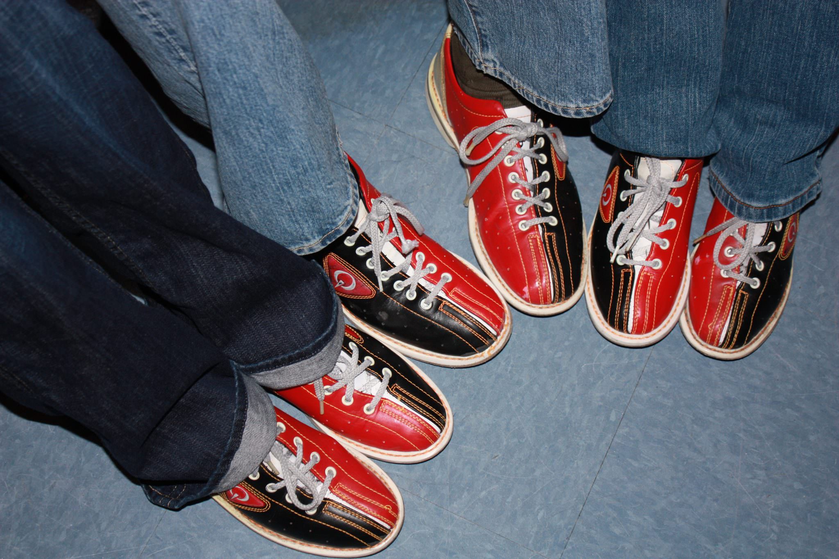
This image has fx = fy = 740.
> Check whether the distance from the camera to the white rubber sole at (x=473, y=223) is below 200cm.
yes
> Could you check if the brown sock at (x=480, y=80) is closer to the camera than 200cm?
yes
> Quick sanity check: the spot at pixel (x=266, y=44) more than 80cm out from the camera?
no
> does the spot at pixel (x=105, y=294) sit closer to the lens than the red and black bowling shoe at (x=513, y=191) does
yes
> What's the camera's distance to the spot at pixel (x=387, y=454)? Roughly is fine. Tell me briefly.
Maybe 63cm.
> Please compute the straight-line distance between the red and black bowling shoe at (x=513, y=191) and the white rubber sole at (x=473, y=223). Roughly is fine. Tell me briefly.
Just about 5cm.
